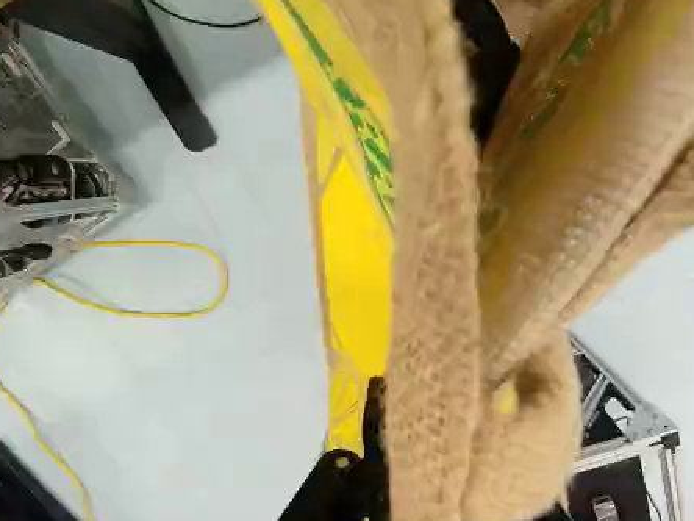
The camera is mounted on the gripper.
closer to camera (the point at 213,185 vs the point at 61,351) - The point at 213,185
the point at 139,327–the point at 180,229 distance - 312 mm
the point at 180,229 depth (from camera) - 1027 mm
